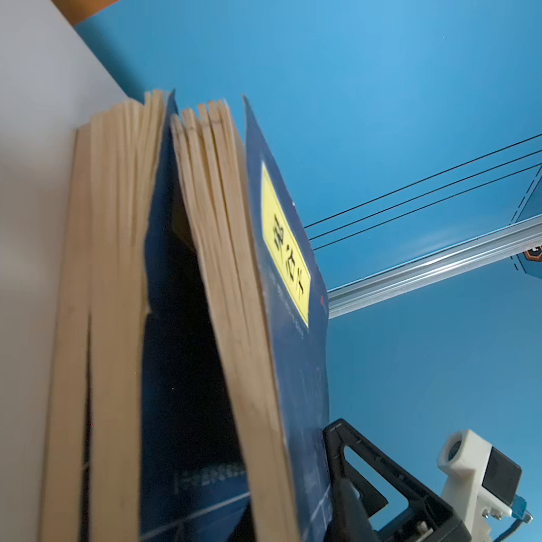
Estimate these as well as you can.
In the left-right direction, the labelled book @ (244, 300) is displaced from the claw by 1.3 centimetres to the left.
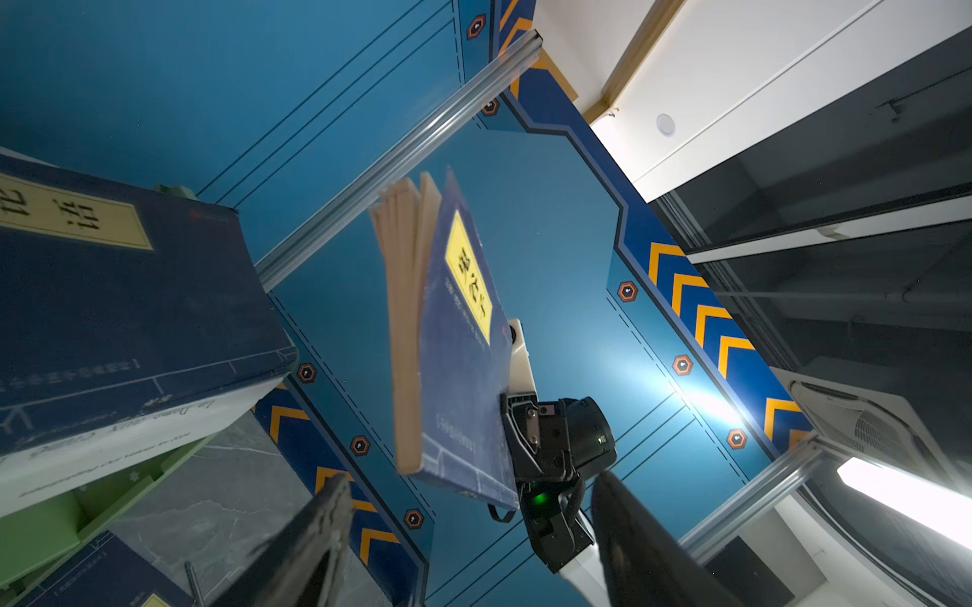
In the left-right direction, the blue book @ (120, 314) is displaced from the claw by 17.4 centimetres to the left.
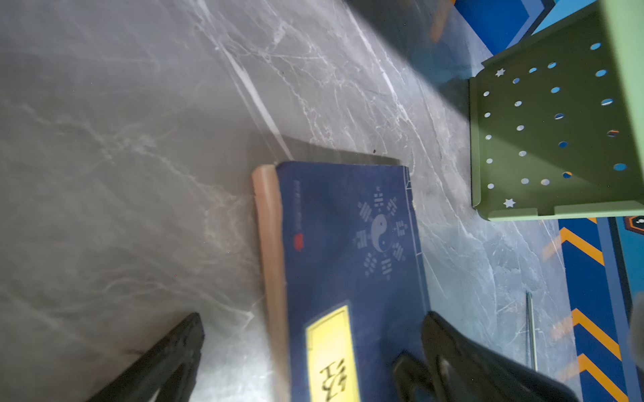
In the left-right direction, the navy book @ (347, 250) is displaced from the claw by 2.1 centimetres to the right.
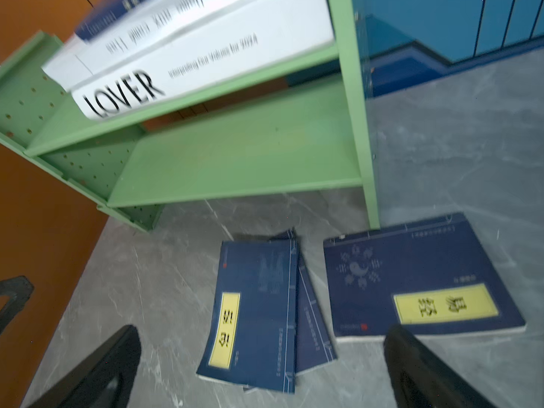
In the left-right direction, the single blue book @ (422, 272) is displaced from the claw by 20.1 centimetres to the right.
